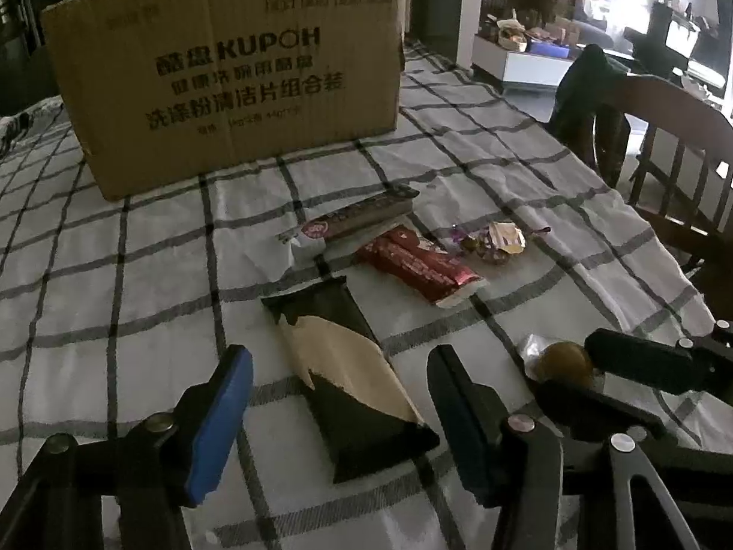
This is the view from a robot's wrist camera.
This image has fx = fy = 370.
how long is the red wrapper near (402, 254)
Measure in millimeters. about 51 millimetres
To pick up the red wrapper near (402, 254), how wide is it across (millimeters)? about 22 millimetres
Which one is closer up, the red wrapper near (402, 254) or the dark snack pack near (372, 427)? the dark snack pack
